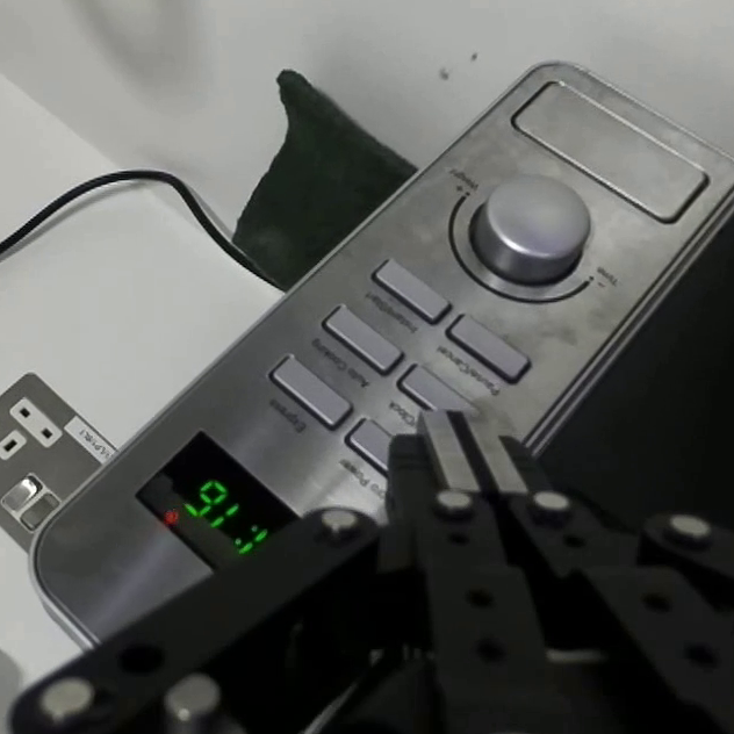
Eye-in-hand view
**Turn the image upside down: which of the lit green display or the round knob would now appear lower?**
the round knob

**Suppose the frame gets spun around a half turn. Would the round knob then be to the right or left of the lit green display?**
left

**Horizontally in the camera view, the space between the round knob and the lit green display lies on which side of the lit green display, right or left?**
right

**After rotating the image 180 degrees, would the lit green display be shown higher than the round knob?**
yes

